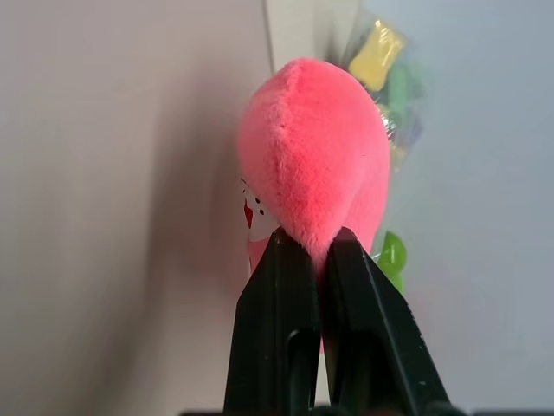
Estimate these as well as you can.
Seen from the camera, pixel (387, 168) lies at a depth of 106 millimetres.
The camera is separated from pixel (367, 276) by 67 millimetres.
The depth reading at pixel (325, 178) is 76 millimetres.
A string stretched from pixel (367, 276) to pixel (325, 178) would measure 23 millimetres.
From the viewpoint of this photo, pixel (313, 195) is 73 millimetres away.
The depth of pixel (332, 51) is 288 millimetres.
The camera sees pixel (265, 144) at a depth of 78 millimetres.
